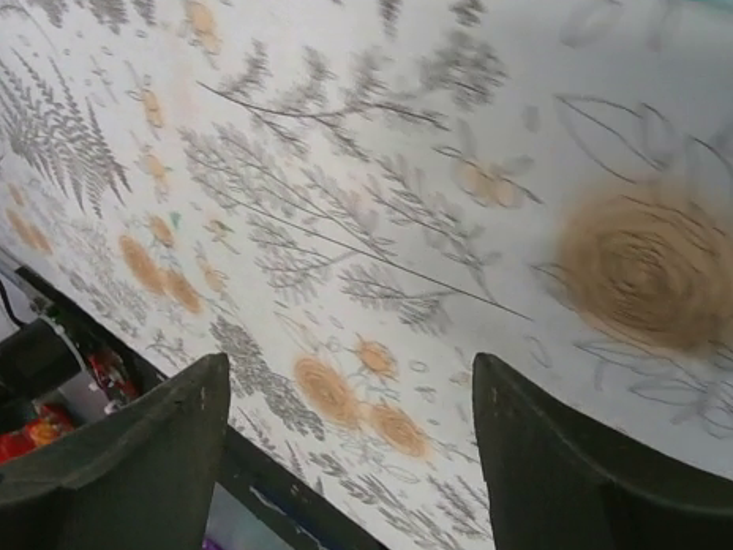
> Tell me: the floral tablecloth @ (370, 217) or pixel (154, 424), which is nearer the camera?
Pixel (154, 424).
